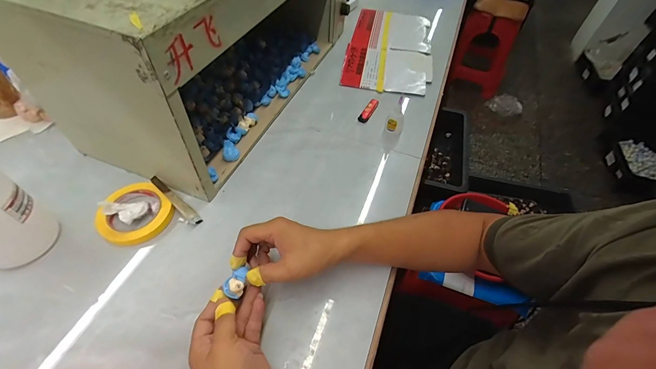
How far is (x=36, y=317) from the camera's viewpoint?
0.401 m

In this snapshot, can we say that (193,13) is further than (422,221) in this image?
No

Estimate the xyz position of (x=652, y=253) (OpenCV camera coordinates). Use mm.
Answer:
(253, 54, 243)

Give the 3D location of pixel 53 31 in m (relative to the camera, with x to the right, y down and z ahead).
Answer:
(-0.305, -0.171, 0.346)

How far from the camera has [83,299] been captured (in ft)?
1.389

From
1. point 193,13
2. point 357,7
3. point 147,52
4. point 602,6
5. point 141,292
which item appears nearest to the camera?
point 147,52

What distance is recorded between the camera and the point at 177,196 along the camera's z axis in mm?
513

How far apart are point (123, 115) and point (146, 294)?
0.249 meters

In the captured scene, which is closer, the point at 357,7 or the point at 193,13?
the point at 193,13

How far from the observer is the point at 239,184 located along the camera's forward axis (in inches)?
21.72

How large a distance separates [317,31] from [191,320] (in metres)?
0.712

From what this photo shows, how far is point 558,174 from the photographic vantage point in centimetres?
152.7

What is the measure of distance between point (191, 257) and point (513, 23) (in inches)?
74.89

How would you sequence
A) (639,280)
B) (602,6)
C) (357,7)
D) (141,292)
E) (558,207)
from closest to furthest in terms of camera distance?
(639,280) → (141,292) → (357,7) → (558,207) → (602,6)

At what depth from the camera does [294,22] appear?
0.771 meters

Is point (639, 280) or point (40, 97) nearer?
point (639, 280)

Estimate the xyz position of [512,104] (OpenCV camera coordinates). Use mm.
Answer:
(1047, -455, 1765)

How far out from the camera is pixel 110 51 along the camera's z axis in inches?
13.28

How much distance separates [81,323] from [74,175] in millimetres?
273

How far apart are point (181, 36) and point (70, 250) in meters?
0.360

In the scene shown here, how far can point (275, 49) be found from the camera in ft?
2.517

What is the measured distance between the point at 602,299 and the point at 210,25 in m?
0.502

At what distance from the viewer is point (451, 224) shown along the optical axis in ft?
1.461
